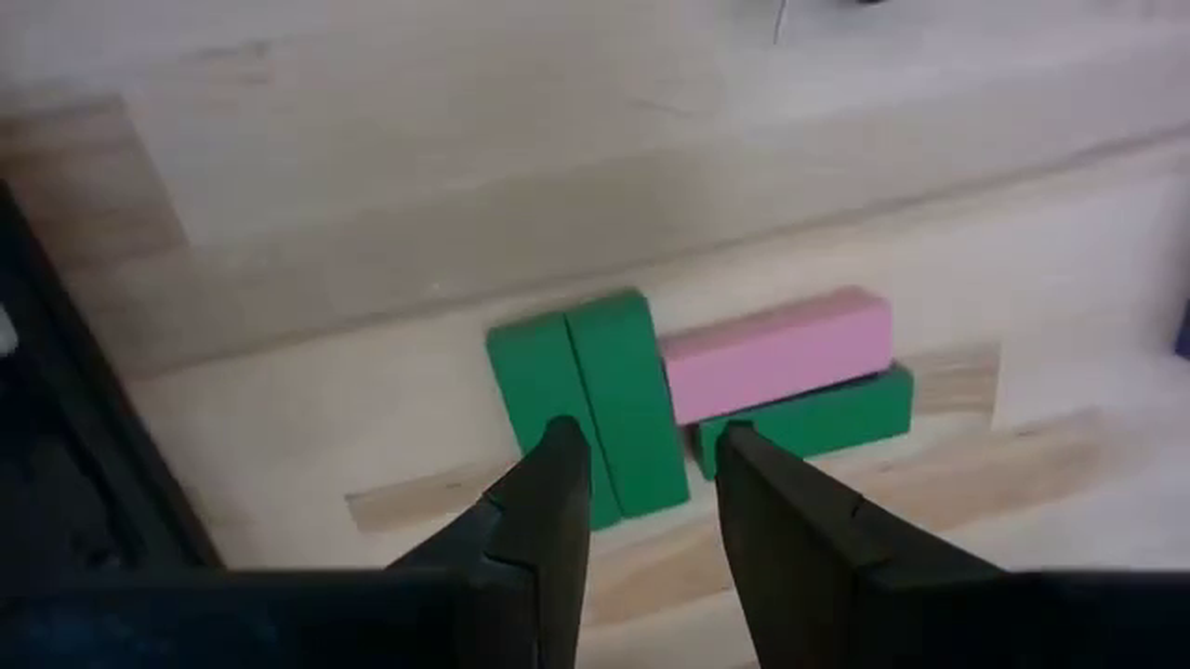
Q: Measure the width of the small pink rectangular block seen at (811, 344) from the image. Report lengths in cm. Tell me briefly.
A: Maybe 2.7 centimetres.
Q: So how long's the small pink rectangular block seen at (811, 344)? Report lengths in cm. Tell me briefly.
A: It's 7.4 centimetres long.
